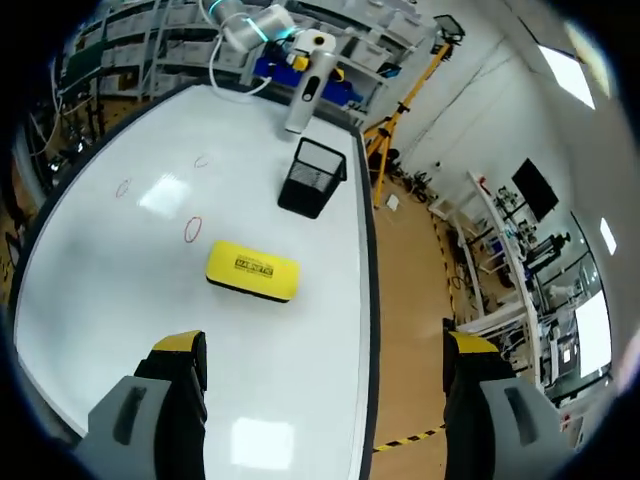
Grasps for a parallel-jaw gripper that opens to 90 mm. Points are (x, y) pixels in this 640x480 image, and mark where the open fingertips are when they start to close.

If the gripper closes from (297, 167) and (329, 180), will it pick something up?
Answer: No

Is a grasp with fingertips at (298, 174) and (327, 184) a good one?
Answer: No

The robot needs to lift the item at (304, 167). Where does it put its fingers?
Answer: [[286, 162], [340, 186]]

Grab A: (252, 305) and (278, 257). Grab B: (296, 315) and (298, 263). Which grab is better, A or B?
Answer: A

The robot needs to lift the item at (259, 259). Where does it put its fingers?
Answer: [[239, 305], [275, 253]]

